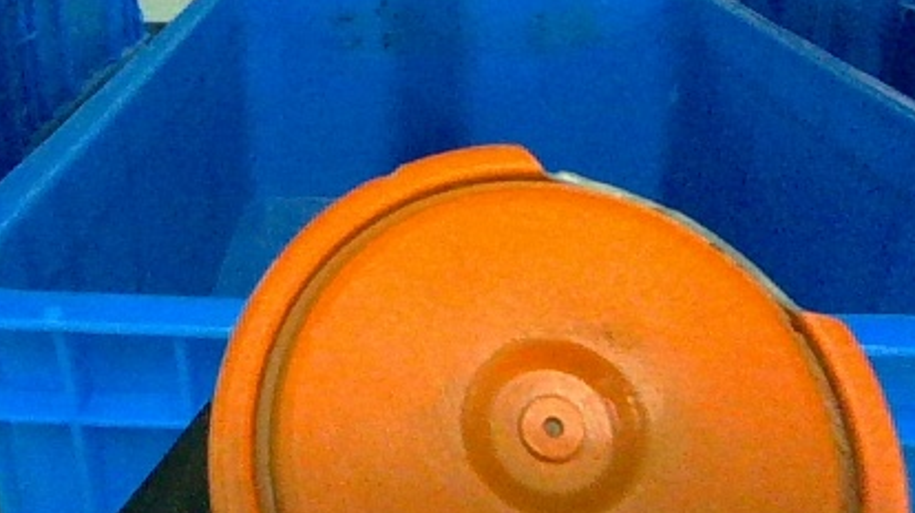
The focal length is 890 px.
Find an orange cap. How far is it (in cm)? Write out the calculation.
Pixel: (533, 441)
Endpoints: (213, 416), (887, 416)
Apparent size = 887 - 213 = 674 px
True size ≈ 4.9 cm
Depth = focal length · true size / apparent size = 890 · 4.9 / 674 = 6.5 cm
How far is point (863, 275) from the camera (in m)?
0.359
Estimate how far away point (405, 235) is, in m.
0.067
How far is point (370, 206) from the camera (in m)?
0.070
